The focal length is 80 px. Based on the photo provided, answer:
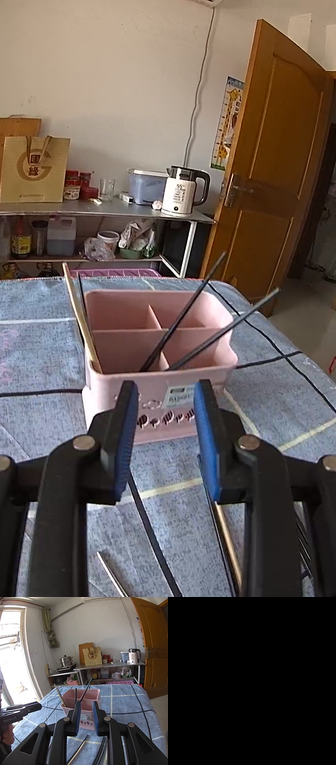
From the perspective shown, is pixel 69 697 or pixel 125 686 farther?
pixel 125 686

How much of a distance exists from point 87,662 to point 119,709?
118.9 centimetres

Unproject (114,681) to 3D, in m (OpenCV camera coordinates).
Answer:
(0.614, 0.001, 1.502)

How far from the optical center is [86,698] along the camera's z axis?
33.5 centimetres

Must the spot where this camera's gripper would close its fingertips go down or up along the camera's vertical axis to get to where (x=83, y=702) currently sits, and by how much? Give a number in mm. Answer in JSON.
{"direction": "down", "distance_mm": 42}

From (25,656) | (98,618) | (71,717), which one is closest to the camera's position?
(71,717)

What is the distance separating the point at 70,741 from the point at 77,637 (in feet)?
5.820

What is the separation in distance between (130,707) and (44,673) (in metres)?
1.585

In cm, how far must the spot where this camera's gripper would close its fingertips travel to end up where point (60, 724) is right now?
6.7

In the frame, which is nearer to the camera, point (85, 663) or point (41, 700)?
point (41, 700)

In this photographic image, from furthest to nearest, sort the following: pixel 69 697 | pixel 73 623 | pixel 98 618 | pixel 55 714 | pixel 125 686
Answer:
pixel 73 623, pixel 98 618, pixel 125 686, pixel 55 714, pixel 69 697

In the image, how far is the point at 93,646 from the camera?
154.0 cm

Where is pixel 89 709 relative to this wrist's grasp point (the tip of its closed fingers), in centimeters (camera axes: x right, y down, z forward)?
(1.7, 6.9, 16.9)

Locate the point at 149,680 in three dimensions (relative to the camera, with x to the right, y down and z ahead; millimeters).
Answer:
(1136, -27, 1032)

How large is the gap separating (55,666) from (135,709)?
1822 mm

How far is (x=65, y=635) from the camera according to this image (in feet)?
5.246

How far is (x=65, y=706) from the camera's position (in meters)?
0.316

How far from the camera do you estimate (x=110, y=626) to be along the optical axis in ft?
4.168

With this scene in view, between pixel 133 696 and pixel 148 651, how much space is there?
0.996 metres

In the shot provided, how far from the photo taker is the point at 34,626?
3.651 ft

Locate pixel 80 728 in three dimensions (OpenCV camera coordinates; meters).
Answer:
(-0.014, 0.202, 0.296)

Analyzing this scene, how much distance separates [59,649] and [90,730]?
6.187 ft

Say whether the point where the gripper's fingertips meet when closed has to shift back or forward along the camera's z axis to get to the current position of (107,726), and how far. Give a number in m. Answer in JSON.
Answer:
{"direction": "back", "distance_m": 0.059}

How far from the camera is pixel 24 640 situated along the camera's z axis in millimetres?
1047

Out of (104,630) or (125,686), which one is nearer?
(125,686)

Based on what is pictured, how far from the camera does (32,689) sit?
142.2cm

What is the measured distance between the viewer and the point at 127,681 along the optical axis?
4.501 feet
